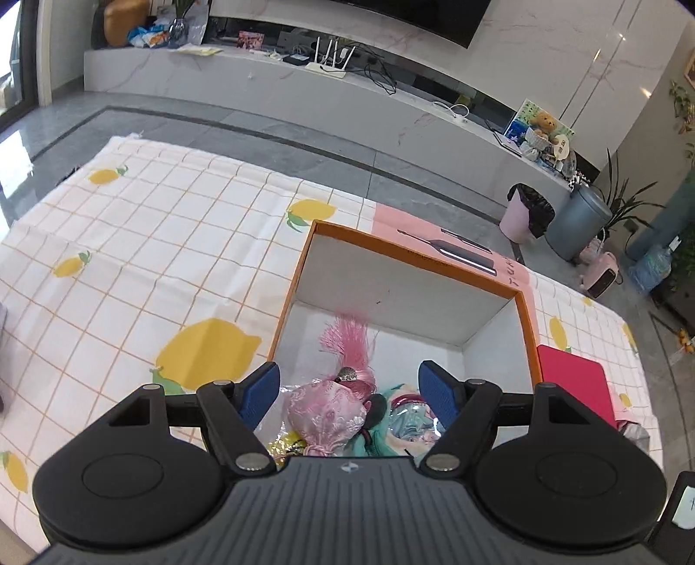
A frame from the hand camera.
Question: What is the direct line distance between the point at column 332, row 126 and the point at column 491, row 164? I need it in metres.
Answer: around 0.82 m

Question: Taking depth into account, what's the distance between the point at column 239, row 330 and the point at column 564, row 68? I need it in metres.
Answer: around 1.94 m

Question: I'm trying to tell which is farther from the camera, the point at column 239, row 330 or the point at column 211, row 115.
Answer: the point at column 211, row 115

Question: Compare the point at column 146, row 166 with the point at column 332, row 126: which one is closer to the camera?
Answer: the point at column 146, row 166

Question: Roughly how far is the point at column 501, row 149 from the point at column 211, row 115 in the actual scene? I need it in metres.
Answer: around 1.44 m

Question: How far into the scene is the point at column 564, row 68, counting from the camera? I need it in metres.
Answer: around 1.13 m

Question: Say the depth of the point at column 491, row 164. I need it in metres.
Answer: around 1.45 m

